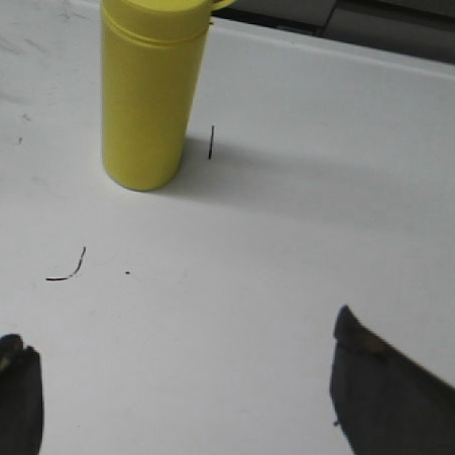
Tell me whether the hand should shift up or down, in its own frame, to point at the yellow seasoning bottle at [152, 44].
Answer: up
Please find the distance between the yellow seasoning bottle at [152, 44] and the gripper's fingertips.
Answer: 205 mm
